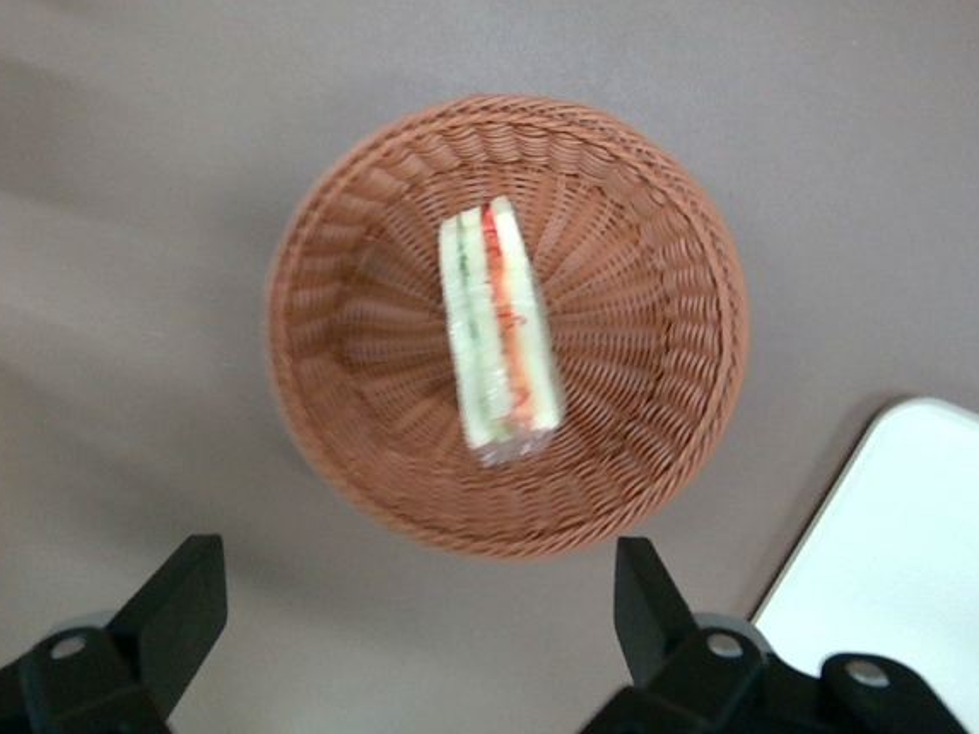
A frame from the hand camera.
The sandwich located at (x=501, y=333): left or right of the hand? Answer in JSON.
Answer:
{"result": "right"}
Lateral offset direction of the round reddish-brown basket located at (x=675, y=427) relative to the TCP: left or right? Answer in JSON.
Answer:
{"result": "right"}
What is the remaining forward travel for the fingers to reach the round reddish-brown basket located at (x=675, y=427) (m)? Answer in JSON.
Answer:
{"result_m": 0.256}
